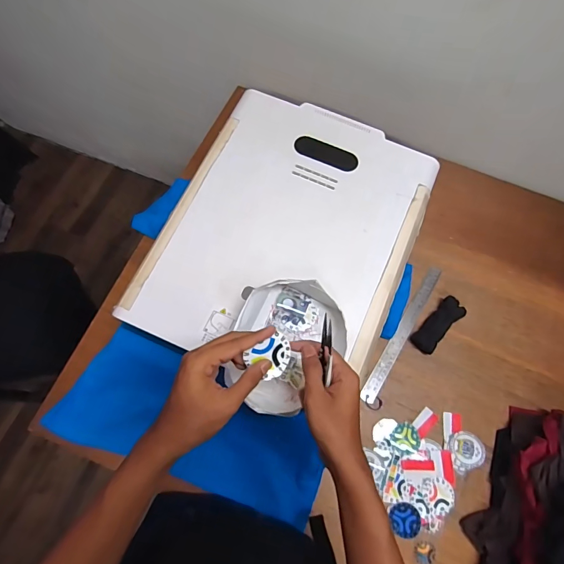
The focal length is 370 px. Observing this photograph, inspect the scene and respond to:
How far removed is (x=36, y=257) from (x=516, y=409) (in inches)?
49.90

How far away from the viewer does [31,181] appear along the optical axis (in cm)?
178.2

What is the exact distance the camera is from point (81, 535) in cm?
34.1

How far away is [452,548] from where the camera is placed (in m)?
0.64

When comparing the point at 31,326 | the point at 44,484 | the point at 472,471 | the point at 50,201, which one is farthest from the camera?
the point at 50,201

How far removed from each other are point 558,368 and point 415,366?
0.30 meters

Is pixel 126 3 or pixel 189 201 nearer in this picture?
pixel 189 201

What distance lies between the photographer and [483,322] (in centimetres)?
77.7

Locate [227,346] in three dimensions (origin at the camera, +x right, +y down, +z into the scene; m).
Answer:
(-0.058, 0.069, 0.397)

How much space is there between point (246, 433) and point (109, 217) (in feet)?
4.63

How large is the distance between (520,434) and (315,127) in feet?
2.24

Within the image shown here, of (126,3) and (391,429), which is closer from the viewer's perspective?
(391,429)

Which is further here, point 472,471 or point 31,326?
point 31,326

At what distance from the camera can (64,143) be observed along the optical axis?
1803 mm

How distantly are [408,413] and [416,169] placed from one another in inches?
18.21

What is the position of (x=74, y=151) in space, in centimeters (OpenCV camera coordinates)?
(-103.9, -65.5, 186.6)

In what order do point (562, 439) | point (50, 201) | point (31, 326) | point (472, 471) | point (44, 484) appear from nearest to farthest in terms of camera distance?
point (562, 439) < point (472, 471) < point (31, 326) < point (44, 484) < point (50, 201)

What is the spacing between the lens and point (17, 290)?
3.564ft

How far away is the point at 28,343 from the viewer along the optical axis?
1132 millimetres

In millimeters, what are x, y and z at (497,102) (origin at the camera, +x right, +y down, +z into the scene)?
(593, -492, 1023)

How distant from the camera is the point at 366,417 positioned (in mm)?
712

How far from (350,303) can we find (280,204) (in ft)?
0.70

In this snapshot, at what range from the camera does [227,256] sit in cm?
62.2
